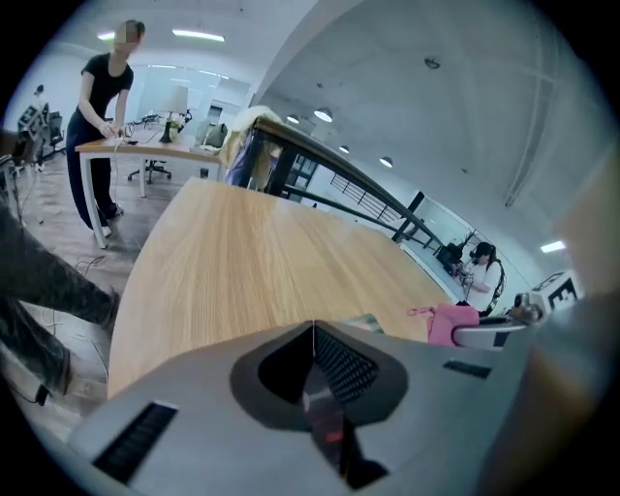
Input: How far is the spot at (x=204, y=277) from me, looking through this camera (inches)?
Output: Around 6.8 in
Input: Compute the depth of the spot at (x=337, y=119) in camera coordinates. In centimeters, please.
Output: Around 429.2 cm
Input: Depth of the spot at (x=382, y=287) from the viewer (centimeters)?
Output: Around 37.5 cm
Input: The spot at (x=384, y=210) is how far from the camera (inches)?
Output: Around 217.6 in
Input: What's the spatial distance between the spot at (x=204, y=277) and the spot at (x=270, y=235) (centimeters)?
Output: Around 17.6 cm
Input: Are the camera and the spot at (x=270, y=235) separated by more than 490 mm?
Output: No
